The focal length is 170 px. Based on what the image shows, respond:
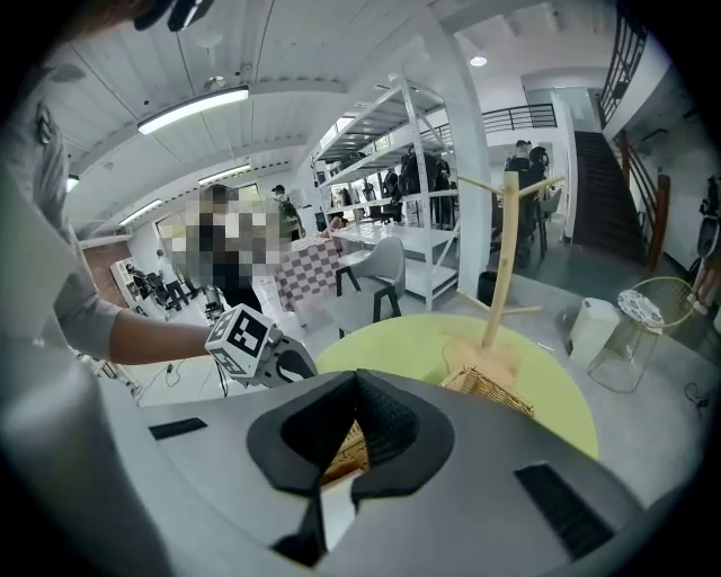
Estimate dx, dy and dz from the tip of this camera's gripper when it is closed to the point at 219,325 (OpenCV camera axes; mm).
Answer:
(-193, 4, 93)

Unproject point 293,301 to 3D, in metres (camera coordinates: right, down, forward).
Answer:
(-0.634, 0.158, 1.577)

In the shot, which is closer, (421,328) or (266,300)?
(421,328)

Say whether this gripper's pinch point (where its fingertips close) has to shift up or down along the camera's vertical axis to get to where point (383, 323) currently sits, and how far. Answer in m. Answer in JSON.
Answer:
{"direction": "down", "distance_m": 0.058}

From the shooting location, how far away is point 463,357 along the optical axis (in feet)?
1.006

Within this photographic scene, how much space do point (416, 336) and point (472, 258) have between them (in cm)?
140.2

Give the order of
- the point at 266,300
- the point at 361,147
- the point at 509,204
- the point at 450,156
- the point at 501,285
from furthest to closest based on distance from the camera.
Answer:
the point at 266,300, the point at 361,147, the point at 450,156, the point at 501,285, the point at 509,204

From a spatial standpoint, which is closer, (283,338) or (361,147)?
(283,338)

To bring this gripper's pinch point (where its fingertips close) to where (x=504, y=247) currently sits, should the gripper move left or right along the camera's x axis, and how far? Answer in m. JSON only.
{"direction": "right", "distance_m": 0.216}

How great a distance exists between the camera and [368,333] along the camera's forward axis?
1.498 feet

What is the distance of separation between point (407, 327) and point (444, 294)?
1519mm

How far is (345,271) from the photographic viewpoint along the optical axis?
1211mm

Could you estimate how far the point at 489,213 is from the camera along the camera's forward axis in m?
1.234

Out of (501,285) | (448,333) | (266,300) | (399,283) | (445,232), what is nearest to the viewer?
(501,285)

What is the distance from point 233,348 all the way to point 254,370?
4.0cm

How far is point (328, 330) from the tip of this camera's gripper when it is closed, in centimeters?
167.7

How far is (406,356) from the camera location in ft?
1.189

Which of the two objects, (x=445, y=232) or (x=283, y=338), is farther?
(x=445, y=232)

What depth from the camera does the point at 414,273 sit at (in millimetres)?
1933

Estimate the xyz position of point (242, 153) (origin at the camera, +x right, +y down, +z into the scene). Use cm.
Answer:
(-233.2, -263.3, 249.9)

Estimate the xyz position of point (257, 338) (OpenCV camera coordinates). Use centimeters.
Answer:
(-14.5, 7.6, 21.5)

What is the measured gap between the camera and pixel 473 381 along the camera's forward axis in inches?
8.16

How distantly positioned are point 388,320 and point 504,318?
4.693 feet

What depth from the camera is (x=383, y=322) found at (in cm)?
47.7

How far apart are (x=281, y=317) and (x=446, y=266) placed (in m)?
2.146

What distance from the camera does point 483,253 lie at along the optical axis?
135.6 cm

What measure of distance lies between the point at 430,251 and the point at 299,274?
117.5 cm
